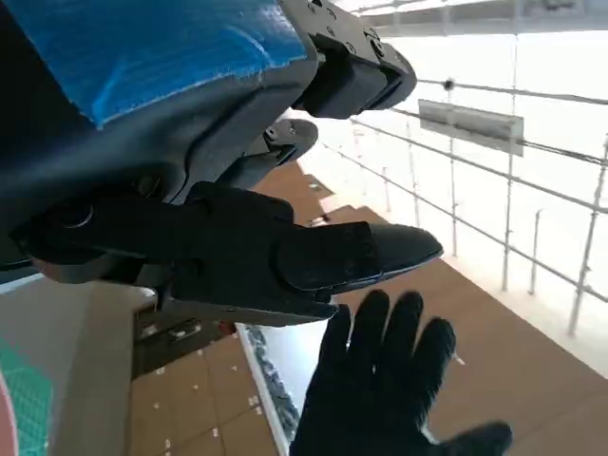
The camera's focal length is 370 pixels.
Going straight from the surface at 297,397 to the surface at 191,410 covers 0.70 metres.
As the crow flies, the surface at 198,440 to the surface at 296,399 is 0.67 metres.
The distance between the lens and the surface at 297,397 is 2.52 metres.
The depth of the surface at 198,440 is 2.21 metres.
